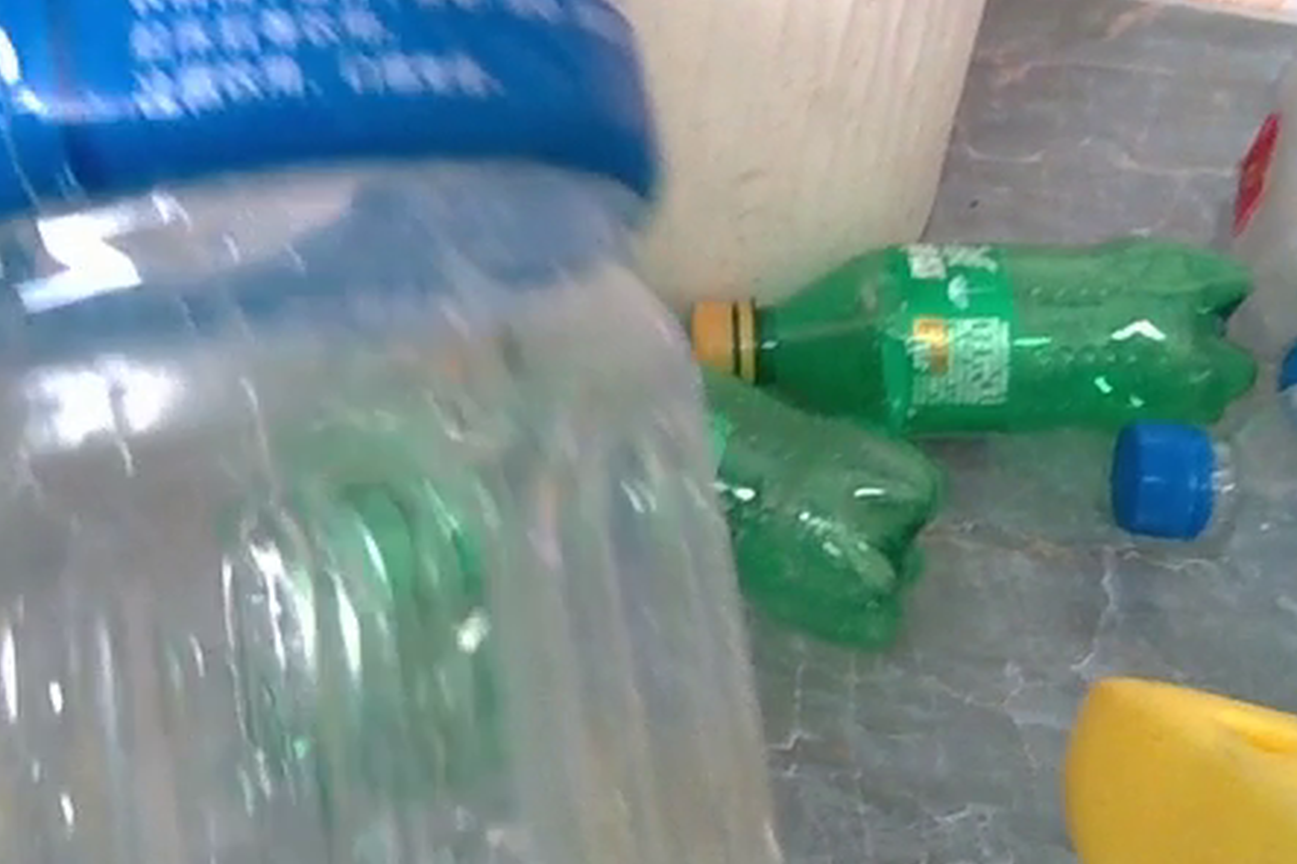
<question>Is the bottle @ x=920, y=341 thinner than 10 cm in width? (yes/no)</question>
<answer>Yes</answer>
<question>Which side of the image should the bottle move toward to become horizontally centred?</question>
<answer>Left</answer>
